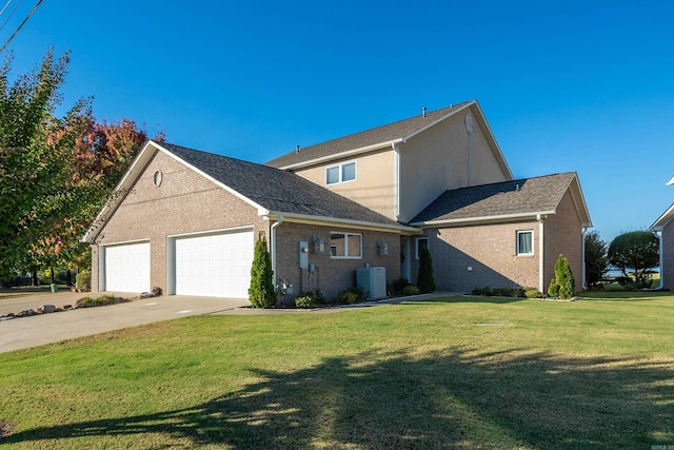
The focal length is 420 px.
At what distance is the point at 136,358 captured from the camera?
6.77 metres

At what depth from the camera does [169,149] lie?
16.8 metres

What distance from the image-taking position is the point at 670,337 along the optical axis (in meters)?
7.49

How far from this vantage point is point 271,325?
9531 millimetres

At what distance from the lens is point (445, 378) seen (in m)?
5.32

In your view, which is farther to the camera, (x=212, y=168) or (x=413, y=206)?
(x=413, y=206)

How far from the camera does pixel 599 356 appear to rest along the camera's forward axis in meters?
6.19

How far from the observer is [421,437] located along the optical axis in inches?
146

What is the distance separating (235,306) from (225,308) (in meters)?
0.43

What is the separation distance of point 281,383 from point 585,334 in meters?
5.96

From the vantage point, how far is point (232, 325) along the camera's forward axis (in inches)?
379

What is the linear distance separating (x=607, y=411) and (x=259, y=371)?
4.16 meters

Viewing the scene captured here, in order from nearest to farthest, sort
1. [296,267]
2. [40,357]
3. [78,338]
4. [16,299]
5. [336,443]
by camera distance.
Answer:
[336,443] → [40,357] → [78,338] → [296,267] → [16,299]

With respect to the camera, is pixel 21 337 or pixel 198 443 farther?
pixel 21 337

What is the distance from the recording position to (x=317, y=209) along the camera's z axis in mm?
15477

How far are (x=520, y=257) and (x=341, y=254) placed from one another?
720 cm

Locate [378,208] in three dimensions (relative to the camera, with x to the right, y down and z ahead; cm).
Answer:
(191, -77, 1919)

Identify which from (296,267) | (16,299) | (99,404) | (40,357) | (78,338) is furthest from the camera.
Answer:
(16,299)

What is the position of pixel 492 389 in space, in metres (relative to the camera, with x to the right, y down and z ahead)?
(1.82, 1.92, 4.89)

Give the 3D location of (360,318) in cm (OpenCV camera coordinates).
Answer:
(58, 230, 1026)

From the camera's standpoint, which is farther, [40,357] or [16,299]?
[16,299]

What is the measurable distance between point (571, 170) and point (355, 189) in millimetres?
9686

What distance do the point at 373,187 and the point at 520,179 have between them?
7.18m
